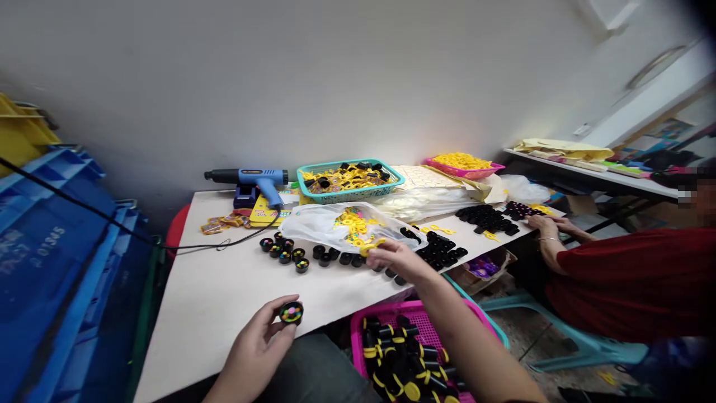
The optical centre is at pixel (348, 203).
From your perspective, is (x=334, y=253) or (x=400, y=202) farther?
(x=400, y=202)

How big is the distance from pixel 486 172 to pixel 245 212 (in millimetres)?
1142

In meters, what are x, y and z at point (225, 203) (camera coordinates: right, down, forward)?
(-0.399, 0.000, 0.571)

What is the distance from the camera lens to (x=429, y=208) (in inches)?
26.20

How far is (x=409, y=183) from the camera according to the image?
2.337ft

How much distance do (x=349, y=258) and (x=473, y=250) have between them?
437mm

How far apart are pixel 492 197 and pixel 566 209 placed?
74.0cm

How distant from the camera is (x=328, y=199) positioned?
1.892 feet

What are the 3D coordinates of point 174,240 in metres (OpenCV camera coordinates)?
(-0.455, 0.128, 0.461)

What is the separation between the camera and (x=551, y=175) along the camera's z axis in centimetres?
151.7

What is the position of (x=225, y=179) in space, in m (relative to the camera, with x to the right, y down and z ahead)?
(-0.387, -0.101, 0.557)

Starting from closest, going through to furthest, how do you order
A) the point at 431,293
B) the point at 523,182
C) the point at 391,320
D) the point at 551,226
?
1. the point at 431,293
2. the point at 391,320
3. the point at 551,226
4. the point at 523,182

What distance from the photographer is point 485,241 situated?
25.82 inches

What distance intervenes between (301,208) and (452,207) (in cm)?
63.6

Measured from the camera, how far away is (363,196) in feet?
1.999

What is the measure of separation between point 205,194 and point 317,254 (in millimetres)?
503

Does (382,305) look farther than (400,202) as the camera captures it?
No

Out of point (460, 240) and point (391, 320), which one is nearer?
point (391, 320)

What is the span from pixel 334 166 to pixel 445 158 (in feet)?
2.012

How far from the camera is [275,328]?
24.6 cm

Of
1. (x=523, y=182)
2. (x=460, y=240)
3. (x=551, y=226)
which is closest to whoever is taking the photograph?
(x=460, y=240)

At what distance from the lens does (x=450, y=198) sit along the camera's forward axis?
71.9 centimetres

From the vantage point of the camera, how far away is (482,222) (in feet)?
2.407
